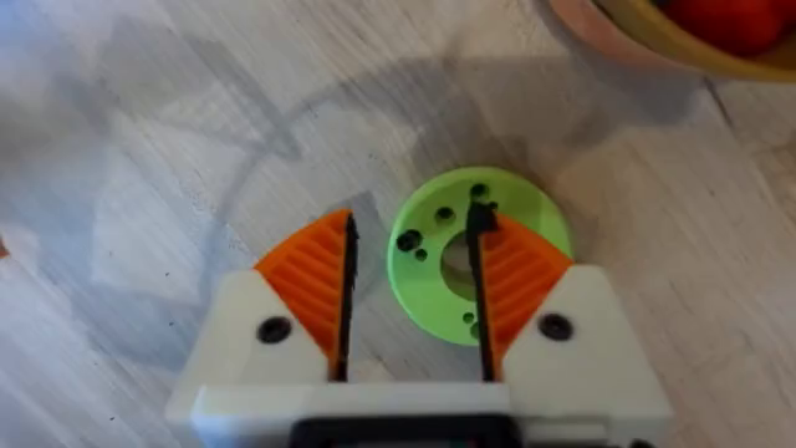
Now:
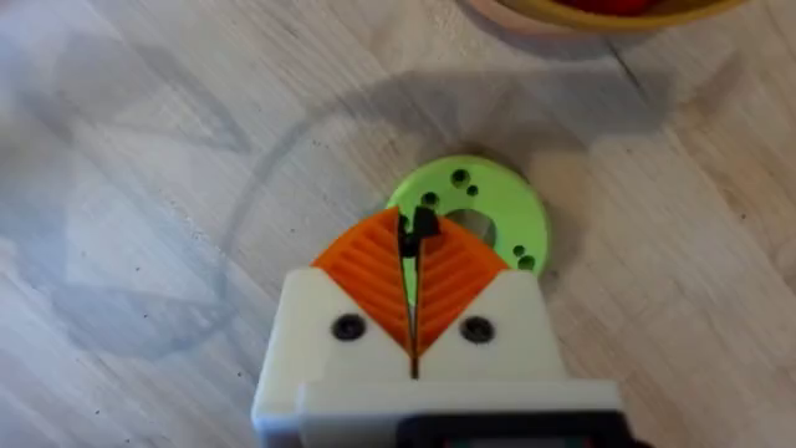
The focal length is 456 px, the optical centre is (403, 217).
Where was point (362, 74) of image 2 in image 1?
[431, 86]
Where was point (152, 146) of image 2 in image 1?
[195, 145]
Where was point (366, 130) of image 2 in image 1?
[428, 147]
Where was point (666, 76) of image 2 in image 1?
[762, 115]
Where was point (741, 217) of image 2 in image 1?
out of view
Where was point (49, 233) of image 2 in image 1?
[76, 229]
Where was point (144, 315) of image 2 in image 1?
[171, 324]
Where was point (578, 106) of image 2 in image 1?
[662, 140]
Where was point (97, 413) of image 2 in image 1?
[112, 421]
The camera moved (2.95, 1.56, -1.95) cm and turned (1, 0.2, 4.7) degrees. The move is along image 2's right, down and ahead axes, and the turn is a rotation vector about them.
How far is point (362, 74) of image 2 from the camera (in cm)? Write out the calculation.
In image 1: (431, 86)
Lens distortion: small
Corrected for the turn = (431, 86) rotated by (-1, -0.2, -4.7) degrees = (419, 93)
Shift in x = 419 - 362 = 57 px
Pixels from centre = 419 - 403 = 16 px
Depth = (focal length * move right - pixels from centre * move ahead) / shift = (456 * 2.95 - 16 * (-1.95)) / 57 = (1345.2 - (-31.2)) / 57 = 1376.4 / 57 = 24.1 cm
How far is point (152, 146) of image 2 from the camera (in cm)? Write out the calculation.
In image 1: (195, 145)
Lens distortion: small
Corrected for the turn = (195, 145) rotated by (-1, -0.2, -4.7) degrees = (189, 170)
Shift in x = 189 - 152 = 37 px
Pixels from centre = 189 - 403 = -214 px
Depth = (focal length * move right - pixels from centre * move ahead) / shift = (456 * 2.95 - (-214) * (-1.95)) / 37 = (1345.2 - 417.3) / 37 = 927.9 / 37 = 25.1 cm
